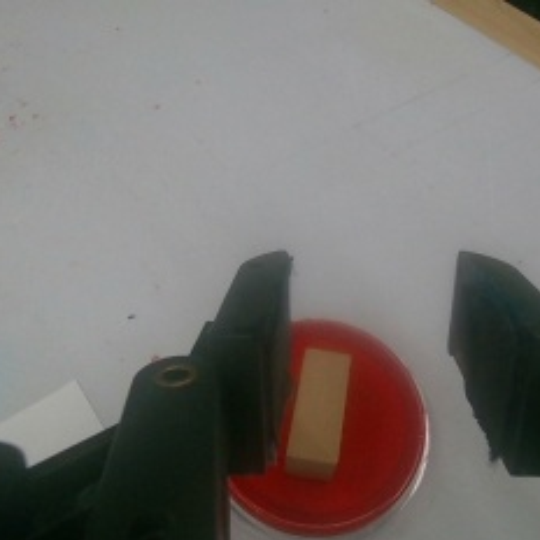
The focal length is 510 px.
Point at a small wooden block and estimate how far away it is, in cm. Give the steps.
Pixel: (320, 415)
Edges: (309, 476), (330, 349)
Apparent size = sqrt((330 - 309)^2 + (476 - 349)^2) = 129 px
True size: about 3.8 cm
Depth = focal length * true size / apparent size = 510 * 3.8 / 129 = 15.0 cm
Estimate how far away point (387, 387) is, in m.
0.18
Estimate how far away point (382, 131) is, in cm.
29.0
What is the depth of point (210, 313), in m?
0.21
